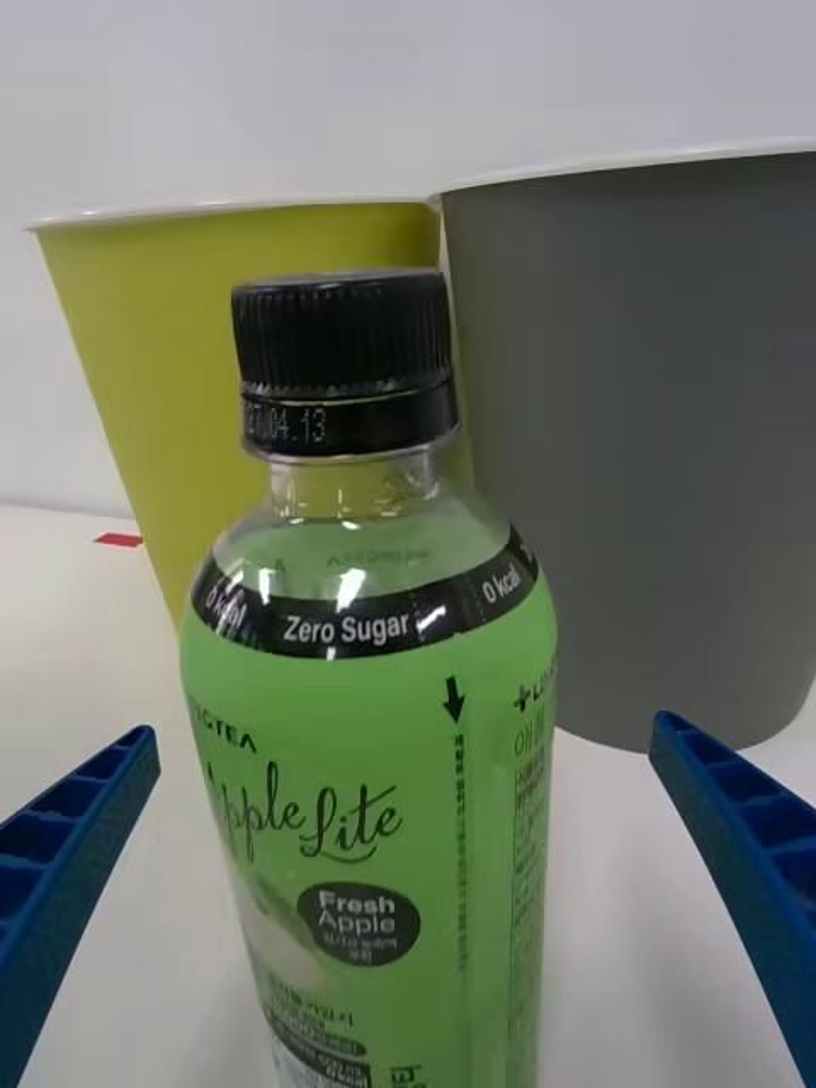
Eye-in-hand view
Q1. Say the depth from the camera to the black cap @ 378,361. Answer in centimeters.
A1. That's 8.3 cm.

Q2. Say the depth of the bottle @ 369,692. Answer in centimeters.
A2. That's 8.5 cm.

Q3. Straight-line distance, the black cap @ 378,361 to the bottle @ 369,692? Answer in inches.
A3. Approximately 1.6 in.

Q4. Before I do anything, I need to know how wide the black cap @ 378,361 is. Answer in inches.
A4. About 1.1 in.

